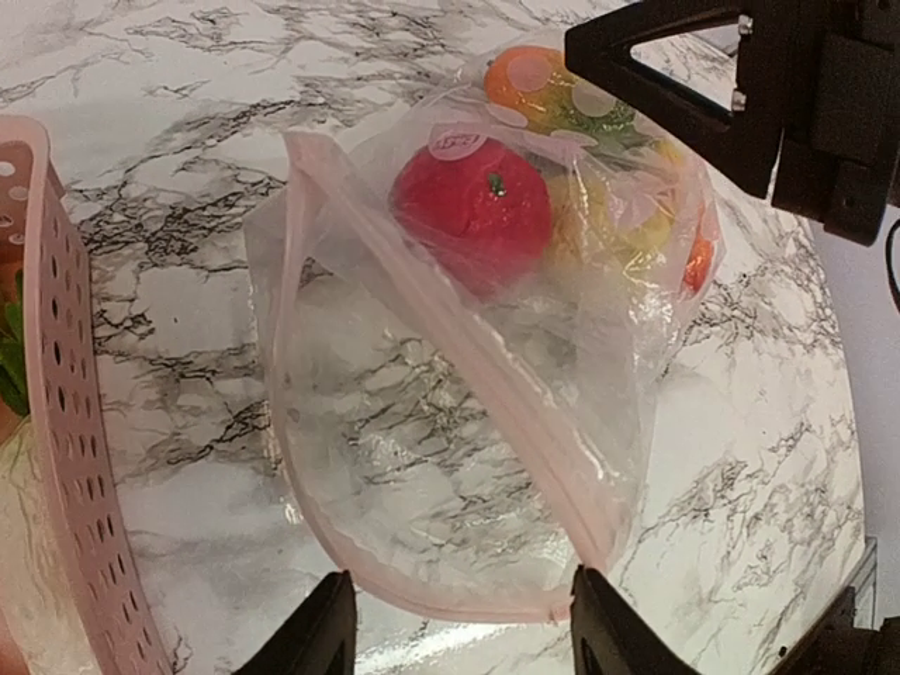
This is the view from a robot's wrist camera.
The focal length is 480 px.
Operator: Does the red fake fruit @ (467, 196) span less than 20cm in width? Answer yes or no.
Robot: yes
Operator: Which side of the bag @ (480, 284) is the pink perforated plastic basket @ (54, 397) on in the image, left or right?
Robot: left
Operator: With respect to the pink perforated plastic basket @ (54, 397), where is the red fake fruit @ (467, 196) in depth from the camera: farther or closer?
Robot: farther
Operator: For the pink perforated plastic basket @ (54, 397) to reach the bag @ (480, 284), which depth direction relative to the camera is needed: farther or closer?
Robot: farther
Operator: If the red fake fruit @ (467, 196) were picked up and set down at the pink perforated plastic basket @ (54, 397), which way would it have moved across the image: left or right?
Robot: left
